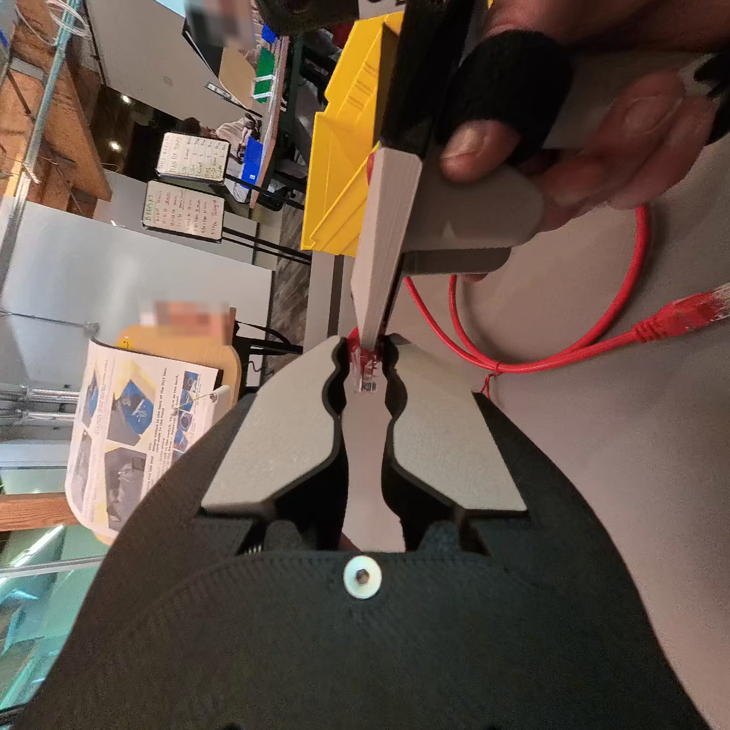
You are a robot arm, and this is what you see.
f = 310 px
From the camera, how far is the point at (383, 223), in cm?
10.0
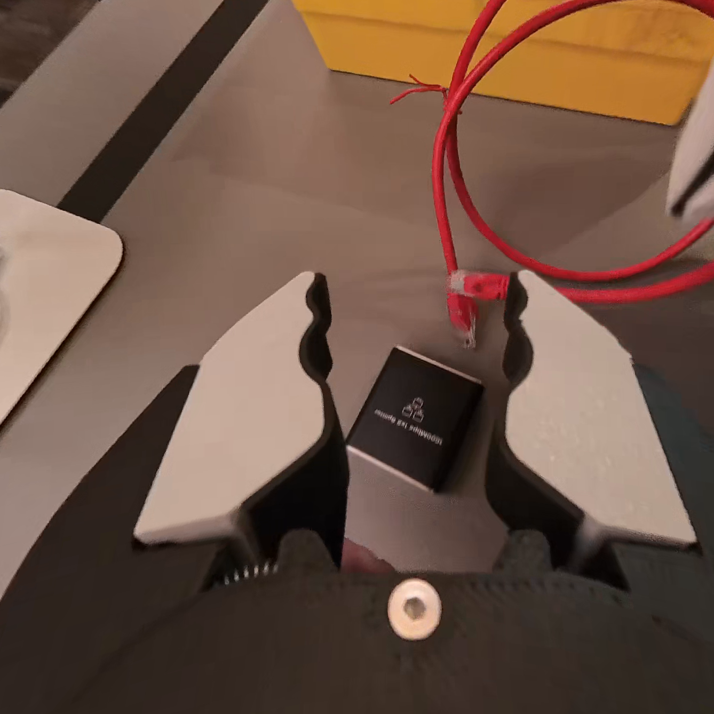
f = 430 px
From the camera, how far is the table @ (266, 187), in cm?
31.1
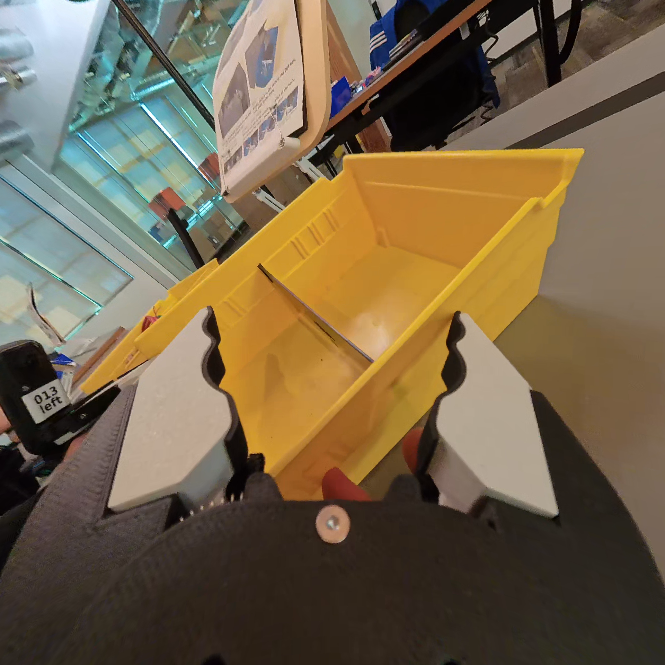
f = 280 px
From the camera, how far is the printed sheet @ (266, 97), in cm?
45.3
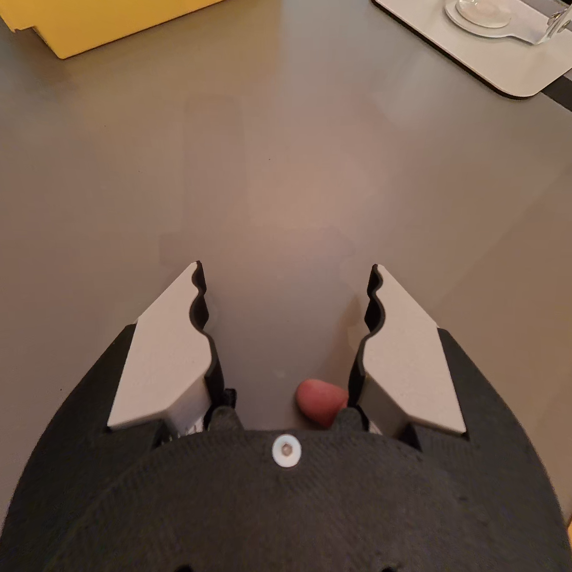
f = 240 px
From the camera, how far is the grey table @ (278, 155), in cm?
19.9
